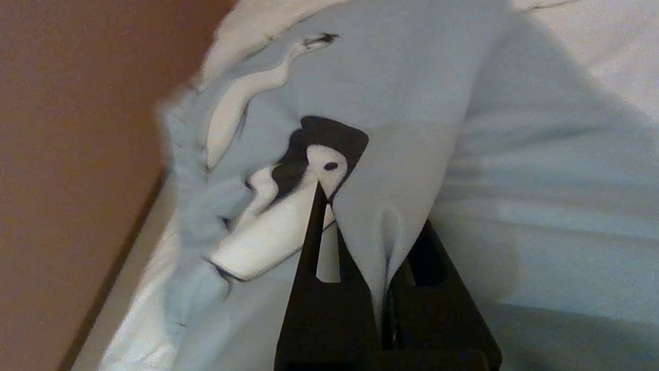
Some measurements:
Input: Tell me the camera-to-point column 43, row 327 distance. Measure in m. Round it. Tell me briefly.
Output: I'd estimate 1.2 metres.
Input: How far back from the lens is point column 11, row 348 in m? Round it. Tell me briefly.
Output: That's 1.2 metres.
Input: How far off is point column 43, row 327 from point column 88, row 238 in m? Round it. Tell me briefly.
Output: They're about 0.3 metres apart.
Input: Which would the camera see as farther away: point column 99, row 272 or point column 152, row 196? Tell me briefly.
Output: Point column 152, row 196 is more distant.
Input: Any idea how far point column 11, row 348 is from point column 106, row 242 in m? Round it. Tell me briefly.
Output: 0.4 metres or so.
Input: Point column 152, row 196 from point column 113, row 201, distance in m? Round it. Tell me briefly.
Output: Around 0.2 metres, point to point.
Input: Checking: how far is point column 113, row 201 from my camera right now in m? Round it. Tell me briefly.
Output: Looks like 1.5 metres.
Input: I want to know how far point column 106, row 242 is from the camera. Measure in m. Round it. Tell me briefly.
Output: 1.4 metres from the camera.
